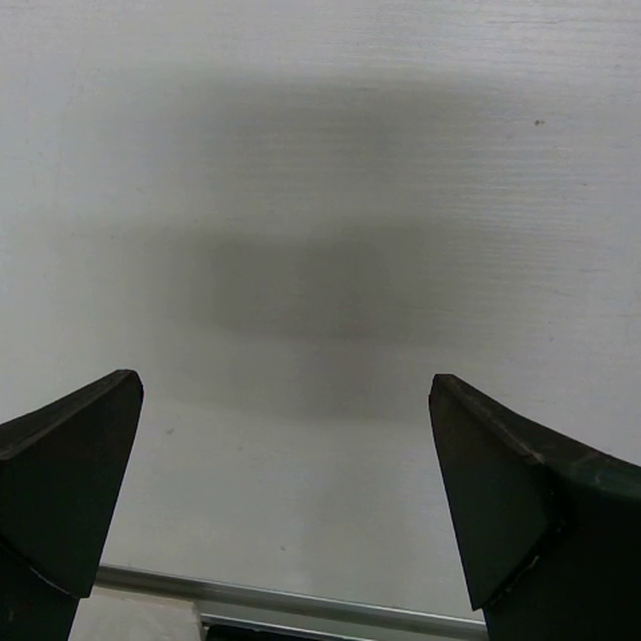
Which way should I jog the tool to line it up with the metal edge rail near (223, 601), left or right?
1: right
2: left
2: left

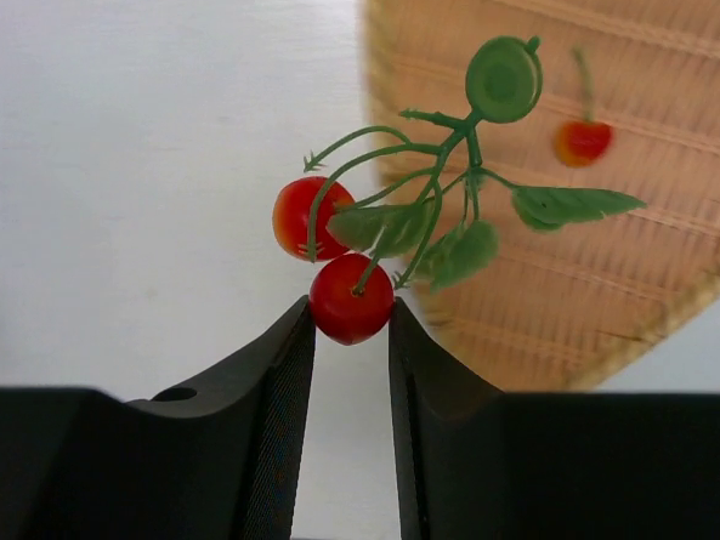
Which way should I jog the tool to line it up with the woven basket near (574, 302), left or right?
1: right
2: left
1: right

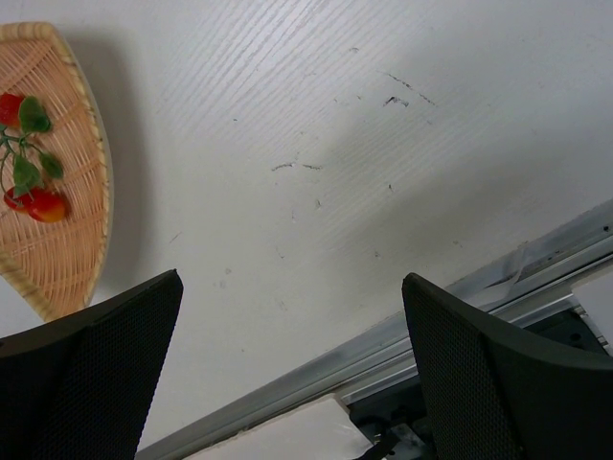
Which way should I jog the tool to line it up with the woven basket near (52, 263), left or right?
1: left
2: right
1: left

